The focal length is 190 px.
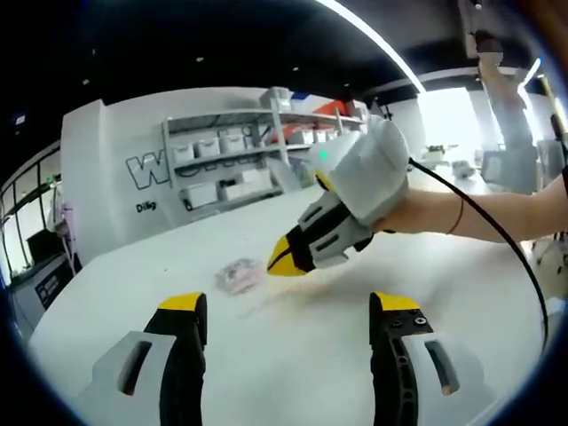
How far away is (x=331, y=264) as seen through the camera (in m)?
0.187

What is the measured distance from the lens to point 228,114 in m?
2.323

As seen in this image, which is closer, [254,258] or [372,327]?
[372,327]

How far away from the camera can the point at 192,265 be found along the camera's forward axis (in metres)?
0.387

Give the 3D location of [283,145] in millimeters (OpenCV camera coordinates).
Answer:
(-57, -973, 2558)

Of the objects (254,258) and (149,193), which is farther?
(149,193)

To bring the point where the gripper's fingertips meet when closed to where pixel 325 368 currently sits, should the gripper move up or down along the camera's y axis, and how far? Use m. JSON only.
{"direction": "down", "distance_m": 0.080}

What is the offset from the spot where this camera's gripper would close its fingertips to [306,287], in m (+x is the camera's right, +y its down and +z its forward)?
(0.029, 0.052, 0.122)

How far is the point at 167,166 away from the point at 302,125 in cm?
257.1

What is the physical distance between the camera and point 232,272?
0.300 m

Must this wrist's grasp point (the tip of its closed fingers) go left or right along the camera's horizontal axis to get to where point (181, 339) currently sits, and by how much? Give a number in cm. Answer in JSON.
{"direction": "left", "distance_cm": 4.2}

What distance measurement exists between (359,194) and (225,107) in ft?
10.839

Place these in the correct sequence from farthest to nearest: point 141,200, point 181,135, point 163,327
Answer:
1. point 181,135
2. point 141,200
3. point 163,327

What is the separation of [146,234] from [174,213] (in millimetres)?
1301

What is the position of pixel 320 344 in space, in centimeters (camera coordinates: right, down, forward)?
(3.1, 12.4, 14.5)

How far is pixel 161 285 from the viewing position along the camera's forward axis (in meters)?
0.304

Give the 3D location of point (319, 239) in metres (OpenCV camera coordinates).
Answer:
(0.034, 0.027, 0.198)

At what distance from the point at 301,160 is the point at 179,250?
3.124m

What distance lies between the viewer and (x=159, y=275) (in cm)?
35.2

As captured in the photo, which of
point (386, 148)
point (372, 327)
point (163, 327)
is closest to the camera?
point (163, 327)

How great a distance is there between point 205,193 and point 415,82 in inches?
196.11

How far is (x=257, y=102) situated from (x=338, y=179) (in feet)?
11.866

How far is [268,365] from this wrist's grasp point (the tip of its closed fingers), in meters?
0.088

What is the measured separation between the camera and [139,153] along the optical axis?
1967 millimetres

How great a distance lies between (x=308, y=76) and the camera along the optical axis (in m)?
3.103

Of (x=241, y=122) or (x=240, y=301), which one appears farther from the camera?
(x=241, y=122)

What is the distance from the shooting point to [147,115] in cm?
195.7
